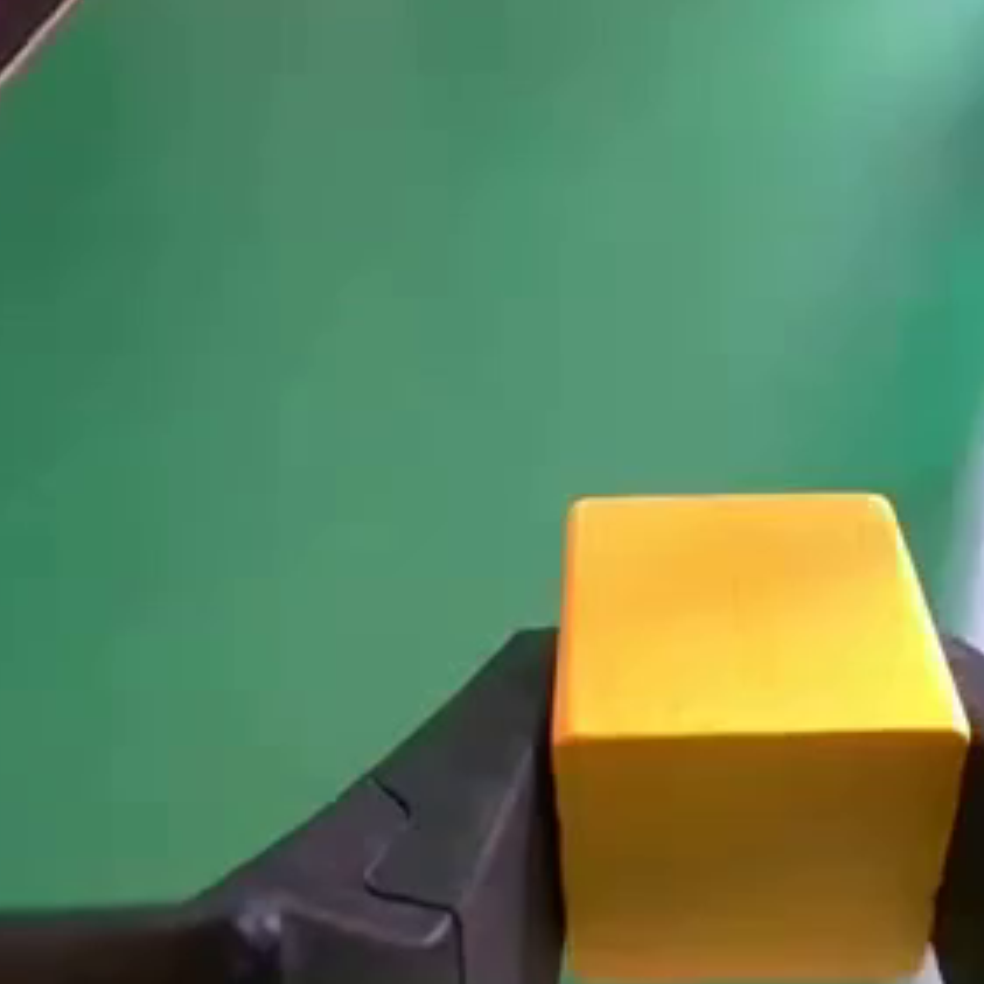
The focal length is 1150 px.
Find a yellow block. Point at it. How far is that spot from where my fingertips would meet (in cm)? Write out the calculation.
Where the fingertips would meet: pixel (751, 677), depth ≈ 10.9 cm
Yellow block: pixel (761, 723), depth ≈ 7.9 cm
Forward = object depth - fingertip depth = 7.9 - 10.9 = -3.0 cm
Right of the fingertips ≈ -0.2 cm
Down from the fingertips ≈ -0.2 cm
Total distance = sqrt(forward^2 + right^2 + down^2) = sqrt((-3.0)^2 + (-0.2)^2 + (-0.2)^2) = 3.0 cm
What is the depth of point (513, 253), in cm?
30.8
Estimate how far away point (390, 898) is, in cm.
6.0
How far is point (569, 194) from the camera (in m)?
0.32
